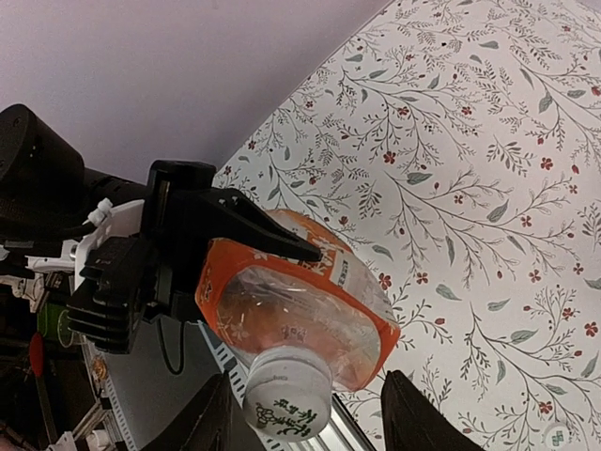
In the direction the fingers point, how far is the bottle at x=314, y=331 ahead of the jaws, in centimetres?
3.6 centimetres
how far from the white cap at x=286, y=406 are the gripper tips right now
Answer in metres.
0.009 metres
